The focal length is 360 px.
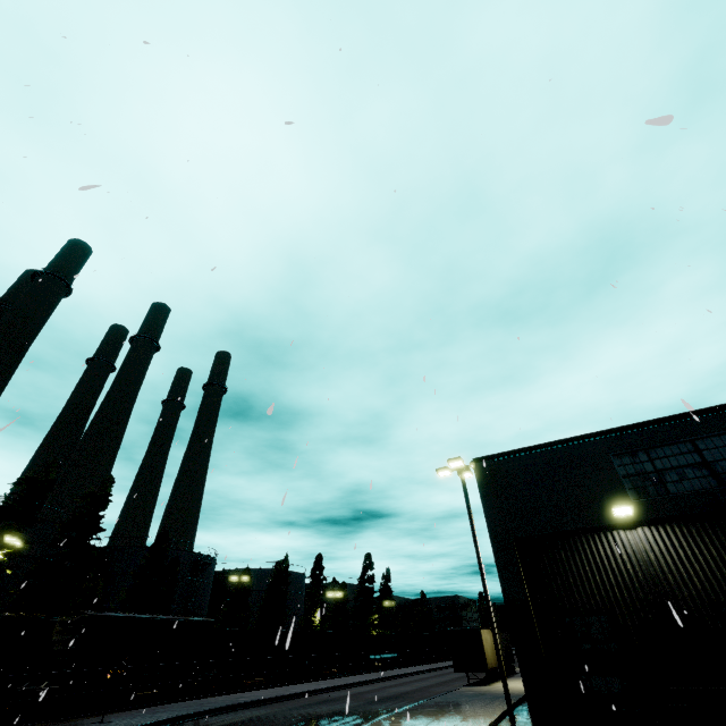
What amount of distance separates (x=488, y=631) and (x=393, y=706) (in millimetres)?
13448

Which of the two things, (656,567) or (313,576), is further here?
(313,576)

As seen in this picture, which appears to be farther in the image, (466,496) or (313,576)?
(313,576)

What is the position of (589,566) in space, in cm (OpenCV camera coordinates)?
(634, 570, 1016)

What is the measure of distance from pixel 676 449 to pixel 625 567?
3827 mm

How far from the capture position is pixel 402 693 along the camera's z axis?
27.6m

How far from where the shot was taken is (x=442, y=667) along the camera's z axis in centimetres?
5350

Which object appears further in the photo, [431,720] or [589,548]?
[431,720]

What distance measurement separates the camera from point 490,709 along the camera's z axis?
17641mm

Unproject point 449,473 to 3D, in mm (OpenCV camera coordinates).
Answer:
(4531, 5775, 18953)

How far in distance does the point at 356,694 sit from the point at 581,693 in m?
26.4

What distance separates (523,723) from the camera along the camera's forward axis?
15.8 metres

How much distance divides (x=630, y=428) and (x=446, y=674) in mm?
48168

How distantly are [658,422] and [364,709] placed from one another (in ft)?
74.6

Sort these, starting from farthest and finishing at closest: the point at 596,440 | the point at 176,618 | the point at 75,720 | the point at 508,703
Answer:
the point at 176,618, the point at 75,720, the point at 508,703, the point at 596,440

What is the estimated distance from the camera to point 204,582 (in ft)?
163

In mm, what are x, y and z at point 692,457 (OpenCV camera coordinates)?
(9546, 2744, 10516)

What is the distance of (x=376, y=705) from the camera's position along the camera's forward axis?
74.2 feet

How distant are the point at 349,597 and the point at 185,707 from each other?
6119cm

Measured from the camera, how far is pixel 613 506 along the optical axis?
10.6 metres

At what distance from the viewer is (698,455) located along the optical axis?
34.4 feet

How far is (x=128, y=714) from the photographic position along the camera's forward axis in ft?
70.0

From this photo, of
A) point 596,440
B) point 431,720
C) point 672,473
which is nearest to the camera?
point 672,473
